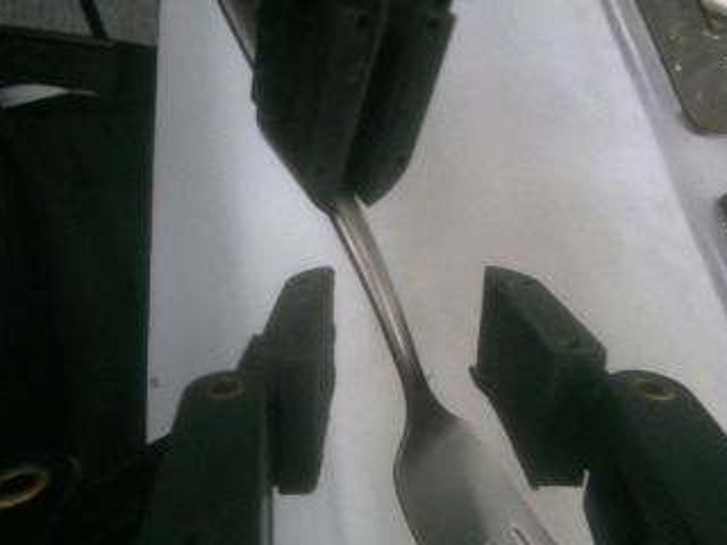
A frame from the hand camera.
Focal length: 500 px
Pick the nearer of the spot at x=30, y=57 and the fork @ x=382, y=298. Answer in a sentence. In this photo, of the spot at x=30, y=57 and the fork @ x=382, y=298, the one closer to the camera is the fork @ x=382, y=298.
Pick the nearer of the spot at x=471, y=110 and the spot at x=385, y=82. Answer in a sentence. In this photo, of the spot at x=471, y=110 and the spot at x=385, y=82, the one closer to the camera is the spot at x=385, y=82.
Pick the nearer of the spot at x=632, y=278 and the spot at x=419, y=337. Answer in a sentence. In this photo, of the spot at x=632, y=278 and the spot at x=419, y=337, the one closer to the camera is the spot at x=419, y=337.
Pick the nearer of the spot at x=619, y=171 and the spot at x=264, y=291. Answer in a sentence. In this photo, of the spot at x=619, y=171 and the spot at x=264, y=291, the one closer to the camera is the spot at x=264, y=291.
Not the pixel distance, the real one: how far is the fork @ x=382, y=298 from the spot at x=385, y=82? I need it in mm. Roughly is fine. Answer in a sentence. In the real scene, the fork @ x=382, y=298 and the spot at x=385, y=82 are separated by 42mm, point to point.
